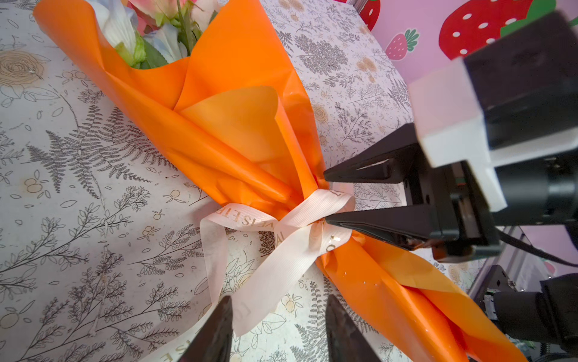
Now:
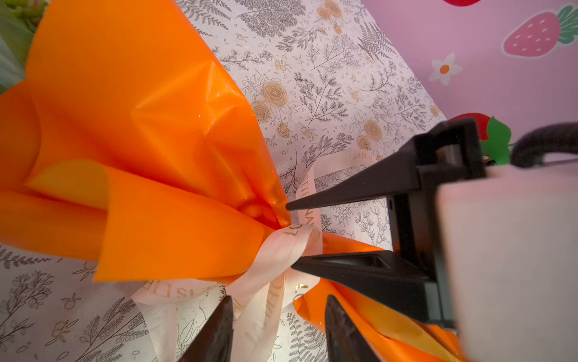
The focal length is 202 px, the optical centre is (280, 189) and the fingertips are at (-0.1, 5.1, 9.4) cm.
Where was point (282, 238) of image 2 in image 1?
[328, 194]
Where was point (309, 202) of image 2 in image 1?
[342, 166]
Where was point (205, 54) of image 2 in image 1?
[289, 65]
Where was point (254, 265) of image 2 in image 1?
[302, 206]
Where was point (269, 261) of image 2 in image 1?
[314, 206]
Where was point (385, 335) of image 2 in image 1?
[401, 283]
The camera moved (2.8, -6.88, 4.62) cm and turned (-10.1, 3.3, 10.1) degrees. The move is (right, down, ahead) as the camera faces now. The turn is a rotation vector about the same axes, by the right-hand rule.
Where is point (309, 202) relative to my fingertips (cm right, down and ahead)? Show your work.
In image 1: (342, 166)
Lens distortion: small
Without the rotation = (342, 166) rotated by (10.1, -3.3, -10.1) degrees = (323, 120)
Disparity in y = 120 − 202 = -82 px
Pixels from centre = 120 − 189 = -69 px
Depth = (focal length × move down − pixels from centre × move ahead) / disparity = (202 × (-6.88) − (-69) × 4.62) / (-82) = (-1389.76 − (-318.78)) / (-82) = -1070.98 / (-82) = 13.1 cm
Right of the camera = (x − centre x) × depth / focal length = (309 − 280) × 13.1 / 202 = 1.9 cm
Down from the camera = (y − centre y) × depth / focal length = (202 − 189) × 13.1 / 202 = 0.8 cm
From the fingertips = (right, down, depth) − fingertips = (1.9, 0.8, 13.1) − (-0.1, 5.1, 9.4) = (2.0, -4.3, 3.7) cm
Between the fingers? no
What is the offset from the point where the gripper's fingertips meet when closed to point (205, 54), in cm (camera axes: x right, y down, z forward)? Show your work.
In image 1: (289, 65)
Lens distortion: small, but non-square pixels can throw off triangulation
Depth by eye ≈ 15.1 cm
Right of the camera ≈ -5.6 cm
Down from the camera ≈ -9.5 cm
From the fingertips = (right, down, depth) − fingertips = (-5.6, -9.5, 15.1) − (-0.1, 5.1, 9.4) = (-5.5, -14.6, 5.7) cm
Between the fingers? no
